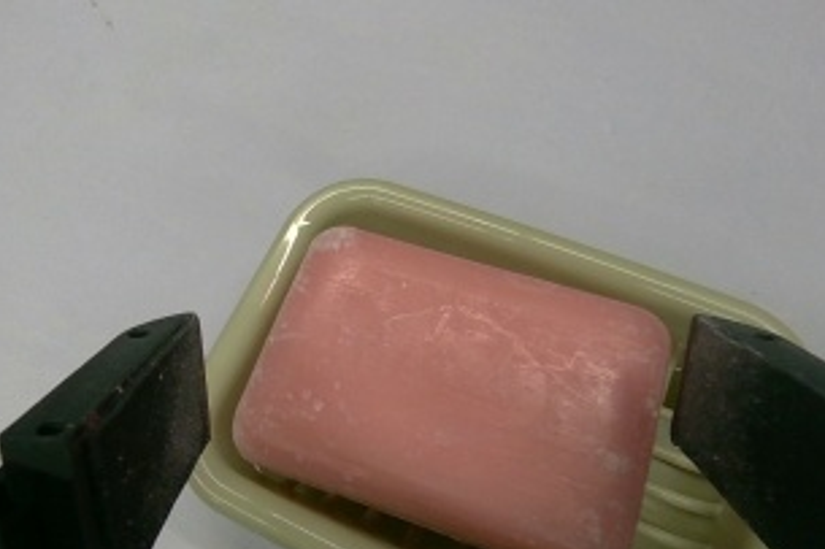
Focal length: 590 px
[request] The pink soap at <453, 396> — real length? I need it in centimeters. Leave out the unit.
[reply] 7.4
